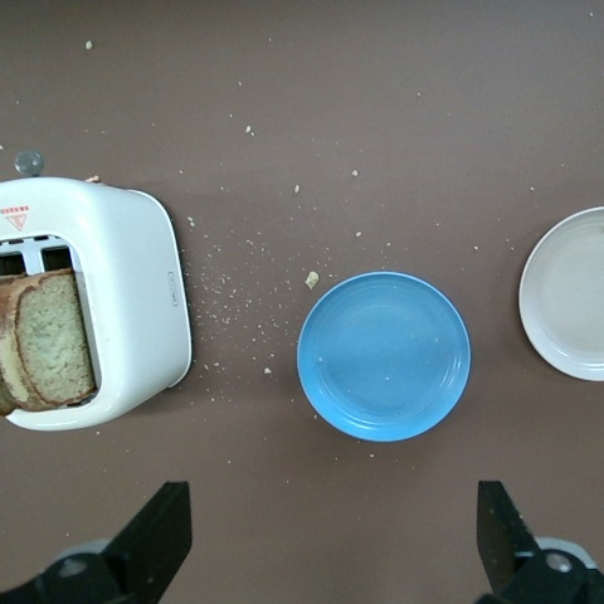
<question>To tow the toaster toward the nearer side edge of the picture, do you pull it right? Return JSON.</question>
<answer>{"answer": "no"}</answer>
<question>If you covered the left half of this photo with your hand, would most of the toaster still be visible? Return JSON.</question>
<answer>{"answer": "no"}</answer>
